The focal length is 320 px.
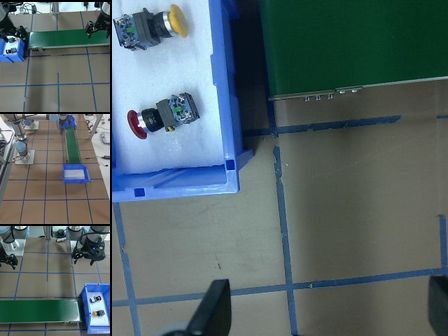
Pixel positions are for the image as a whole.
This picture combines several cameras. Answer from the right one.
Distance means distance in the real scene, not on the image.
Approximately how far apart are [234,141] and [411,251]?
323 mm

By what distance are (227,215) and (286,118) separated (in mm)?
166

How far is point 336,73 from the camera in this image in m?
0.381

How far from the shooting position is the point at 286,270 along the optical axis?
0.489 metres

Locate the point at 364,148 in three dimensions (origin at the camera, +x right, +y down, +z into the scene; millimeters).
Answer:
(122, -29, 463)

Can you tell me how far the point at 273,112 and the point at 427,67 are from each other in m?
0.208

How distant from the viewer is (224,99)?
32.7cm

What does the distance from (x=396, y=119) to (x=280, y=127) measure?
0.167m

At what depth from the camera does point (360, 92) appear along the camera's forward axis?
45.3 cm

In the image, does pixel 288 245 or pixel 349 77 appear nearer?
pixel 349 77

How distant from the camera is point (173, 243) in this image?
49.0 cm

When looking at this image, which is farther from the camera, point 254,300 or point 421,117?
point 254,300

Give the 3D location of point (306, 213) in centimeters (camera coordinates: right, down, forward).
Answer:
(3.9, 6.7, 47.7)

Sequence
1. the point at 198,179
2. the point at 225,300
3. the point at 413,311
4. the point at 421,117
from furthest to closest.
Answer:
the point at 413,311 > the point at 421,117 > the point at 198,179 > the point at 225,300

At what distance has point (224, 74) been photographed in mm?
324

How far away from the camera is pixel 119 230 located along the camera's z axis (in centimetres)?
49.0

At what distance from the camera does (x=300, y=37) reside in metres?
0.379
